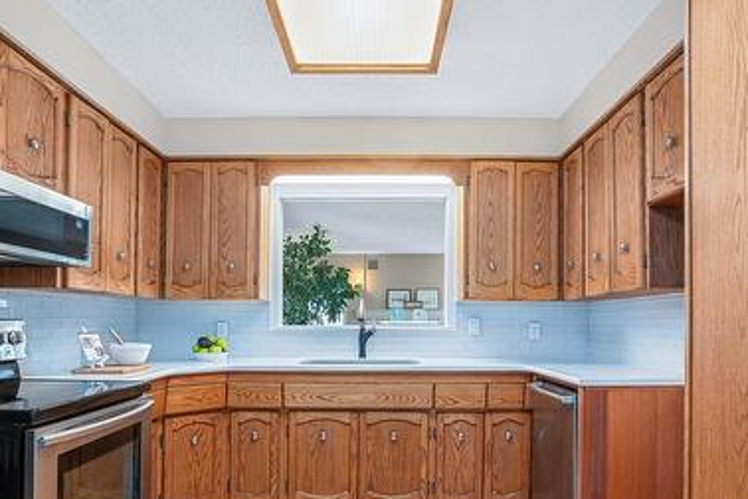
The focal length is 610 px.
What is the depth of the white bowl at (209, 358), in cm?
368.0
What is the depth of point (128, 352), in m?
3.109
